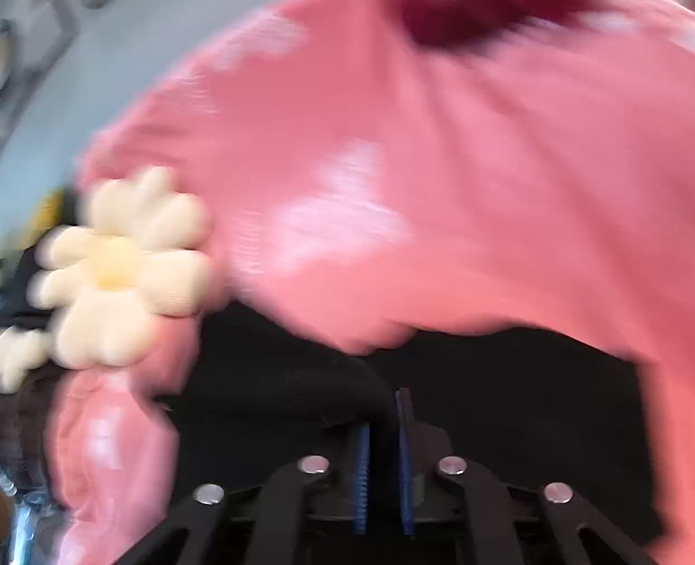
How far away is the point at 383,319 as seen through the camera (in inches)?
12.79

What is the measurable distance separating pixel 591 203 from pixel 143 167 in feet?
3.170

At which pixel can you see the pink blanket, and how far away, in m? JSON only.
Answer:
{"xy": [496, 170], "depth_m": 0.390}

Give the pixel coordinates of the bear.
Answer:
(468, 9)

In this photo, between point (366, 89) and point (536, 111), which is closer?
point (536, 111)

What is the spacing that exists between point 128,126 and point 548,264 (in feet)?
3.331

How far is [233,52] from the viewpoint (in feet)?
2.125

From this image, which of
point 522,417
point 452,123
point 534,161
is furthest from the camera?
point 452,123

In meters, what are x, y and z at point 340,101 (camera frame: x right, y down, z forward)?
(-0.021, -0.356, 0.609)

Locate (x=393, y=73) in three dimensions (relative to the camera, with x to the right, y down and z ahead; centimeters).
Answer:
(7.7, -40.5, 56.9)

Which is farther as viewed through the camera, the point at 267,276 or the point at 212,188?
the point at 212,188

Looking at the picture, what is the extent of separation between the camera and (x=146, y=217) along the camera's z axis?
71.6 cm

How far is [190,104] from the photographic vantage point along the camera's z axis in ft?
2.320

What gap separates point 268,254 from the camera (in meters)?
0.591

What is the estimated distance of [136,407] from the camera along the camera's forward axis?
0.475m

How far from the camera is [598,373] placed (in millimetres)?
172

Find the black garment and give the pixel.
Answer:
(329, 387)

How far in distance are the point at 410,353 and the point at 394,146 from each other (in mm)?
414

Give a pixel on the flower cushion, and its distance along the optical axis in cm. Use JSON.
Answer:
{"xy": [117, 270], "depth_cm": 67.6}

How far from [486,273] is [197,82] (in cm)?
80.1

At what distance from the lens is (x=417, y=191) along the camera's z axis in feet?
1.555
